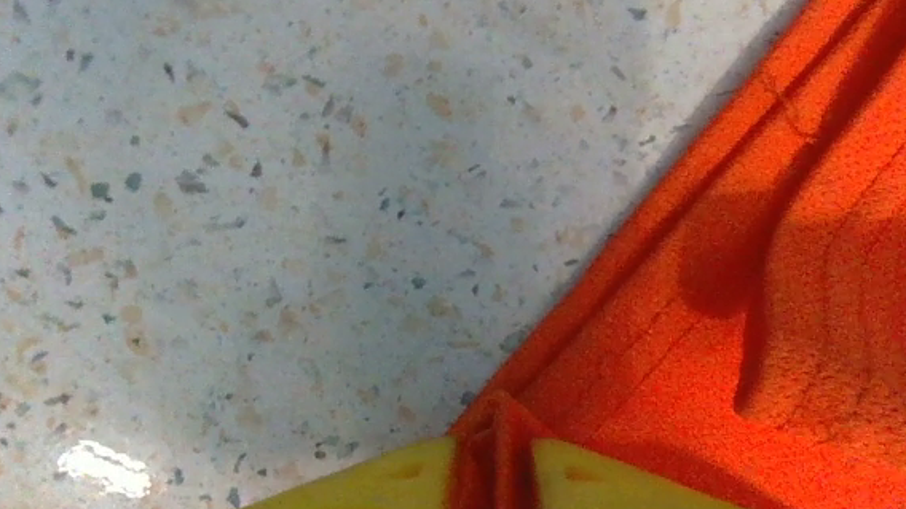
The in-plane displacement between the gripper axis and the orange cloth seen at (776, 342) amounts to 39 mm to the right and 23 mm up.
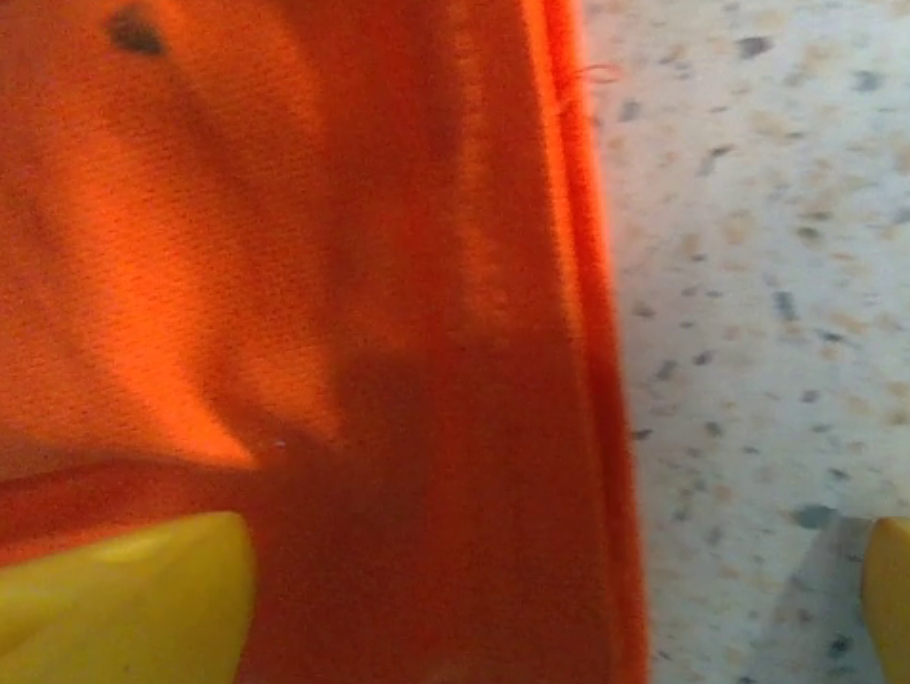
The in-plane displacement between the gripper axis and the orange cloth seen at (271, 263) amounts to 41 mm to the left and 28 mm up.
